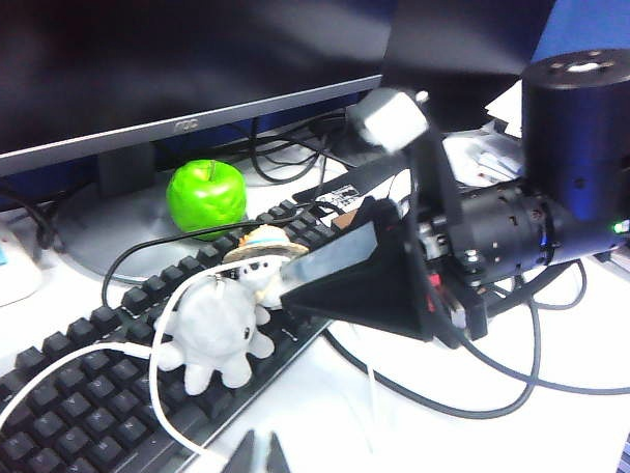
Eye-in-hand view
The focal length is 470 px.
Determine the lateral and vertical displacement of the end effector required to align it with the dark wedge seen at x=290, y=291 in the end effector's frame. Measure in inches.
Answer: 0.1 inches left, 3.2 inches down
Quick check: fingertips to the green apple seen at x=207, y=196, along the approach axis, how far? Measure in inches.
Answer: Approx. 14.2 inches
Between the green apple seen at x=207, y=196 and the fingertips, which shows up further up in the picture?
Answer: The green apple seen at x=207, y=196
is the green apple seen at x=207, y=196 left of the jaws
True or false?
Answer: True
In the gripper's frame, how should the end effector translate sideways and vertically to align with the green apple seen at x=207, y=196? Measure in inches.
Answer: 3.6 inches left, 3.8 inches down
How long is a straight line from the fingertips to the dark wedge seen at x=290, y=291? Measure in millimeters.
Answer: Approx. 190 millimeters
